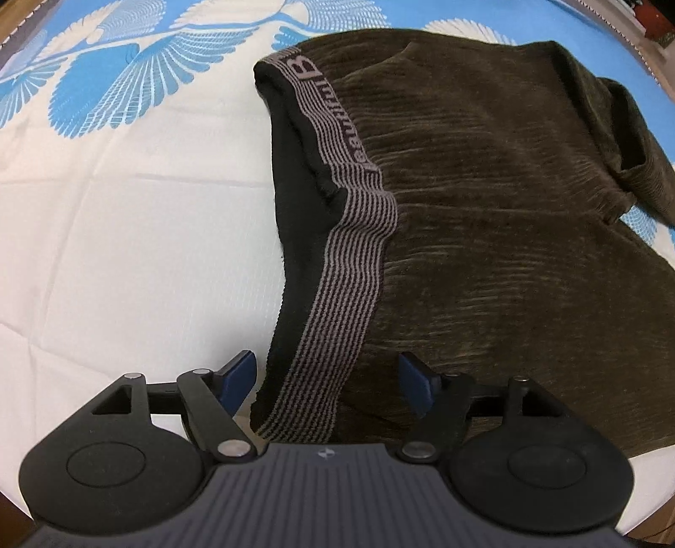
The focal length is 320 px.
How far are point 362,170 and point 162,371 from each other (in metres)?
0.183

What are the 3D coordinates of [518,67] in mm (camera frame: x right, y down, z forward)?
(229, -261, 262)

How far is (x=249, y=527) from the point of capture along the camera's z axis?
0.127 ft

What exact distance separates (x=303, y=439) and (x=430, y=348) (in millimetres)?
85

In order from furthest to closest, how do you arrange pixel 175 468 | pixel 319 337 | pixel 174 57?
pixel 174 57 > pixel 319 337 > pixel 175 468

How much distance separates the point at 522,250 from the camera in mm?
189

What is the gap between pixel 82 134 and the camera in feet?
0.682

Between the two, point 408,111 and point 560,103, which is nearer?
point 408,111

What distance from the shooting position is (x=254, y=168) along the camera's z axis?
214 mm

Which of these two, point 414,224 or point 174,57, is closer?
point 414,224

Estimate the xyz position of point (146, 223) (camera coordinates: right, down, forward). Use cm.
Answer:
(-13.3, -4.2, 19.7)

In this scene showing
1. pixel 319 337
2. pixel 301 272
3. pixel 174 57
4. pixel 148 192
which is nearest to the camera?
pixel 319 337

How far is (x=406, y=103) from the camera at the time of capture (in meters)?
0.217

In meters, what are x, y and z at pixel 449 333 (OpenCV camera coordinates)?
(0.069, 0.030, 0.171)

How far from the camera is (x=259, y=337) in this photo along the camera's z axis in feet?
0.616

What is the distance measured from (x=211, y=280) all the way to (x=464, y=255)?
0.527 ft

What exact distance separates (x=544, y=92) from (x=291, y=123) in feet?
1.005

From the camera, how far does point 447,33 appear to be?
28.3 cm

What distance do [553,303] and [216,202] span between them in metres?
0.256

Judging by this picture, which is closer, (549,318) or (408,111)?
(549,318)

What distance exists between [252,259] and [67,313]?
0.515ft

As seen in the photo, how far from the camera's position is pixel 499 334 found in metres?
0.179

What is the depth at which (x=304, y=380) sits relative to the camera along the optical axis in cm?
15.0
